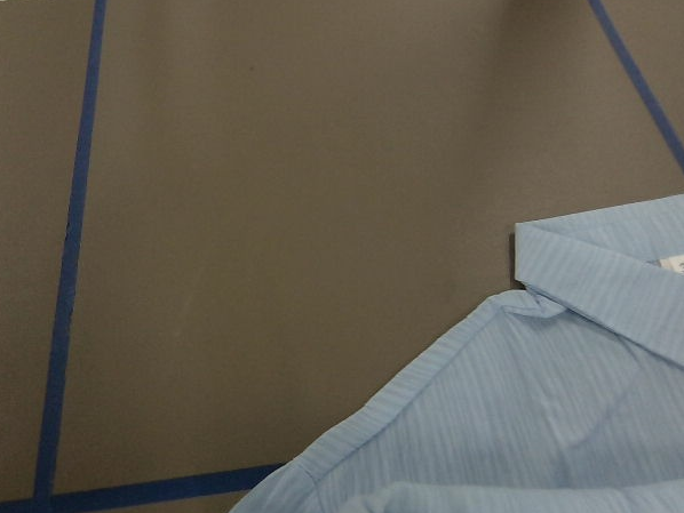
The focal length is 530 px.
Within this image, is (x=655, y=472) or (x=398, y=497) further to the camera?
(x=655, y=472)

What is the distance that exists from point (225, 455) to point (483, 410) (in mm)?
133

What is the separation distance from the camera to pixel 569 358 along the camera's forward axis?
28.5 centimetres

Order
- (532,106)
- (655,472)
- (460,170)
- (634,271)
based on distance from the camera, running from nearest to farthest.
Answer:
1. (655,472)
2. (634,271)
3. (460,170)
4. (532,106)

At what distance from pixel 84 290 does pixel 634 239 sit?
0.330 meters

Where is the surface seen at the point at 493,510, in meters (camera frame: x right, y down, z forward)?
(0.058, 0.097, 0.203)

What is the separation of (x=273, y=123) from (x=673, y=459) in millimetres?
307

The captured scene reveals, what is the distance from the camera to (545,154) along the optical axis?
0.355m

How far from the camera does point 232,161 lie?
1.174ft

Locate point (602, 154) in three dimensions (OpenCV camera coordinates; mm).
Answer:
(173, -68, 354)

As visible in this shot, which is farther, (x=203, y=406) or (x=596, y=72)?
(x=596, y=72)

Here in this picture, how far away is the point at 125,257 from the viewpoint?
12.77 inches

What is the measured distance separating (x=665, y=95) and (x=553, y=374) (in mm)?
234

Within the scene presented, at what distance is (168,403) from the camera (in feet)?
0.922

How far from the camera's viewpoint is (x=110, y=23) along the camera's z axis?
1.399 ft

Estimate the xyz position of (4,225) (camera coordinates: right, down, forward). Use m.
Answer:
(-0.215, -0.020, 0.338)

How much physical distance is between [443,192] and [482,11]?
179 millimetres

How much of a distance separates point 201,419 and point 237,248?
0.339 ft

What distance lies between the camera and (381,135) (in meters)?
0.366

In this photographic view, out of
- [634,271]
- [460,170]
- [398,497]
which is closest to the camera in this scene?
[398,497]

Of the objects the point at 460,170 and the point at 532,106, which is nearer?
the point at 460,170

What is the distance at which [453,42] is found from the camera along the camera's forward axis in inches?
16.05

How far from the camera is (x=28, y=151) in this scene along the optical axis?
366 millimetres
